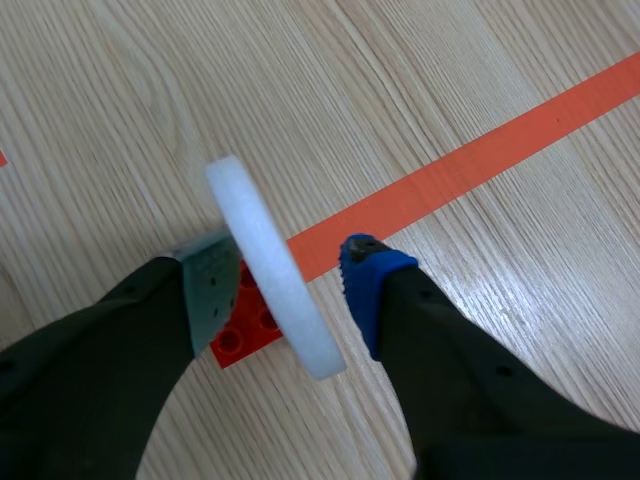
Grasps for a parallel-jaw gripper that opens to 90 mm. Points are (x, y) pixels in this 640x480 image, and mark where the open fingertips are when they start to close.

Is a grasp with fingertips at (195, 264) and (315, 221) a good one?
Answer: Yes

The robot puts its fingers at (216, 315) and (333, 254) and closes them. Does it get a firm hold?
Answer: Yes

